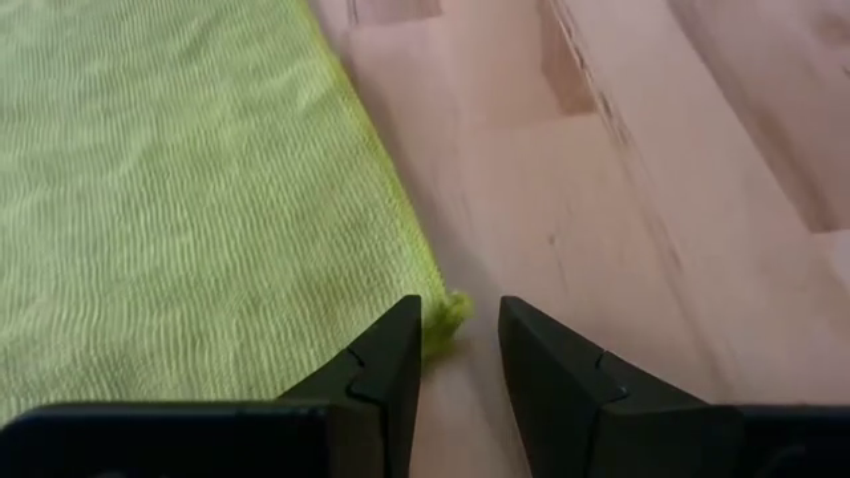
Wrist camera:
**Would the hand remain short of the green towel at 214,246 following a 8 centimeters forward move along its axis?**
no

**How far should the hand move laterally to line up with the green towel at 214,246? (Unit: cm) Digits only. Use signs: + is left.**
7.9

